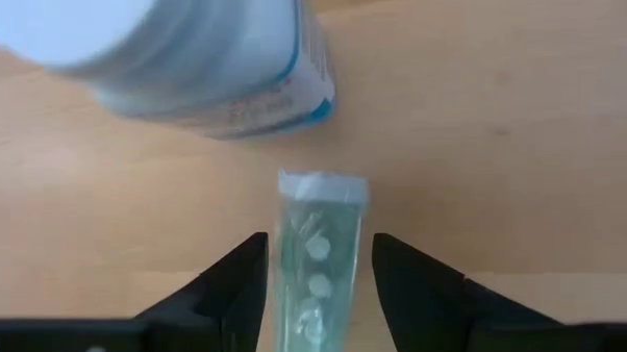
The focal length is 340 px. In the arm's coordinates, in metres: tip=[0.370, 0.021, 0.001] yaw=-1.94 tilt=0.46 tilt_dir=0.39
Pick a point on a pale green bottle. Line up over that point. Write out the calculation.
Pale green bottle: at (318, 259)
Spot straight below the gripper: (325, 241)
Offset right in the image ≈ -0.003 m
Offset up in the image ≈ -0.006 m
Image right, in the arm's axes = (cos(yaw), sin(yaw)) = (cos(-1.94), sin(-1.94)) = (-0.361, -0.933)
Image up, in the arm's axes = (-sin(yaw), cos(yaw)) = (0.933, -0.361)
Move = offset right · image right + offset up · image up = -0.003 · (-0.361, -0.933) + (-0.006) · (0.933, -0.361) = (-0.005, 0.005) m
Target = tip + move = (0.370, 0.021) + (-0.005, 0.005) = (0.365, 0.026) m
Length of the move = √((-0.005)² + 0.005²) = 0.007 m
Lined up before the move (within 0.02 m)? 0.007 < 0.02, so yes
